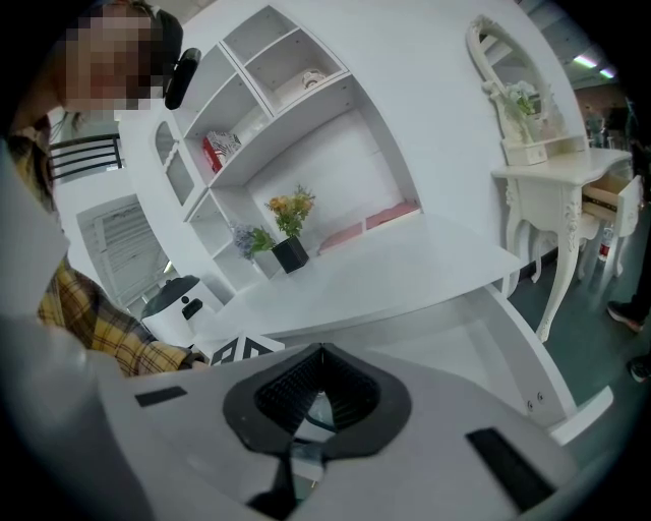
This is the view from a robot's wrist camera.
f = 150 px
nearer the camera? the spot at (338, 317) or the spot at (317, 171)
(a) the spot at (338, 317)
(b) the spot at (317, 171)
a
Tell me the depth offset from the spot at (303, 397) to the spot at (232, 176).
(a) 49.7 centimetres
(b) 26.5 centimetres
a
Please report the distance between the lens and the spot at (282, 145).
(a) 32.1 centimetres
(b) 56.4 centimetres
b
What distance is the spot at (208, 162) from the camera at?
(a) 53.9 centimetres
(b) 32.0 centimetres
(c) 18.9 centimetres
a
